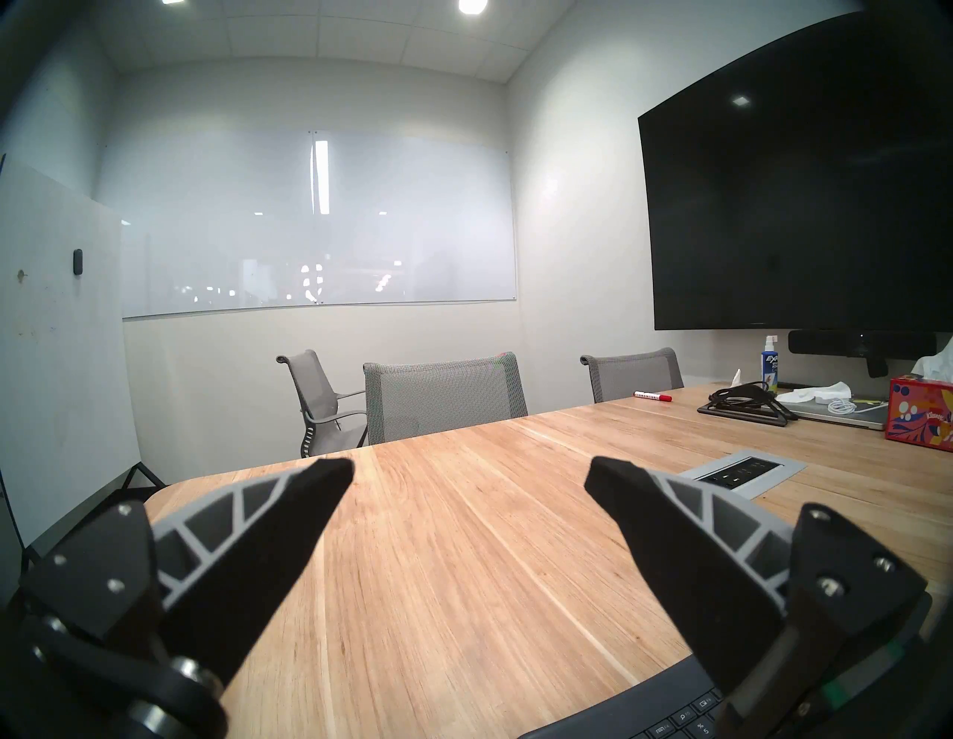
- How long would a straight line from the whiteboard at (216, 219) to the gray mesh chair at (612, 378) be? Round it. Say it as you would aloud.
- Two hundred forty-eight centimetres.
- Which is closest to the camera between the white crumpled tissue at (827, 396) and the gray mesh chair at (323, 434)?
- The white crumpled tissue.
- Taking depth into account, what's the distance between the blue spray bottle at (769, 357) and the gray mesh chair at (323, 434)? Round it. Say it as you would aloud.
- One hundred sixty-nine centimetres.
